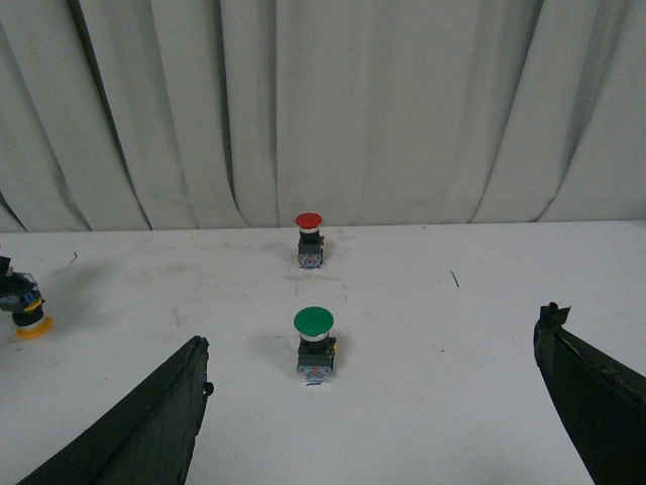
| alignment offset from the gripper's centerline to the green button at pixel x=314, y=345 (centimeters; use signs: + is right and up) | (-1.7, -20.6) |
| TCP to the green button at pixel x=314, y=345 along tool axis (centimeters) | 21.3 |
